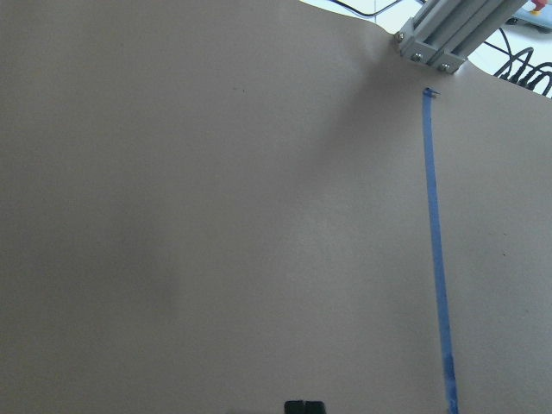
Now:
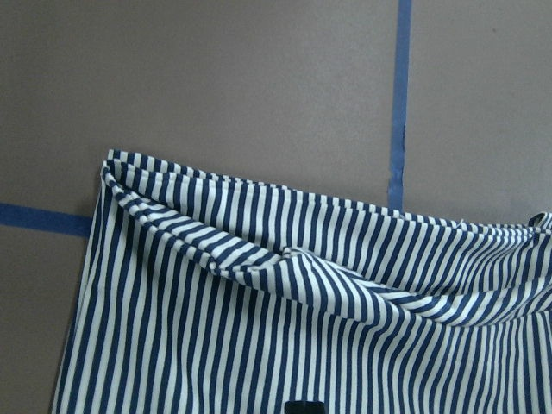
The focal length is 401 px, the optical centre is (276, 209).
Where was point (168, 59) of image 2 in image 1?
[267, 324]
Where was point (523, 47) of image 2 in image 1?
[526, 267]
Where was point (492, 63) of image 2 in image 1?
[506, 285]
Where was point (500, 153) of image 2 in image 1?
[524, 367]
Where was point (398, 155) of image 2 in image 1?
[449, 383]
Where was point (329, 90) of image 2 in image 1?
[390, 332]
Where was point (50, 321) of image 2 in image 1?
out of view
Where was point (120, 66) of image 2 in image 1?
[231, 337]
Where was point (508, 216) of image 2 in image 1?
out of view
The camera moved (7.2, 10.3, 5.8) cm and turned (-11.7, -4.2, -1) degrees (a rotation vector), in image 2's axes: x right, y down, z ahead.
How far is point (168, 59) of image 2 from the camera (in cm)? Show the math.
Match in image 1: (267, 324)
Lens distortion: small
Corrected for the turn = (267, 324) rotated by (11.7, 4.2, 1) degrees = (295, 239)
Disparity in y = 239 − 59 = 180 px
Pixels from centre = 239 − 209 = 30 px
Depth = (focal length × move down − pixels from centre × move ahead) ÷ disparity = (401 × 10.3 − 30 × 5.8) ÷ 180 = (4130.3 − 174) ÷ 180 = 3956.3 ÷ 180 = 22.0 cm
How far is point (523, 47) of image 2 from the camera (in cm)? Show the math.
Match in image 1: (526, 267)
Lens distortion: small
Corrected for the turn = (526, 267) rotated by (11.7, 4.2, 1) degrees = (566, 190)
Disparity in y = 190 − 47 = 143 px
Pixels from centre = 190 − 209 = -19 px
Depth = (focal length × move down − pixels from centre × move ahead) ÷ disparity = (401 × 10.3 − (-19) × 5.8) ÷ 143 = (4130.3 − (-110.2)) ÷ 143 = 4240.5 ÷ 143 = 29.7 cm
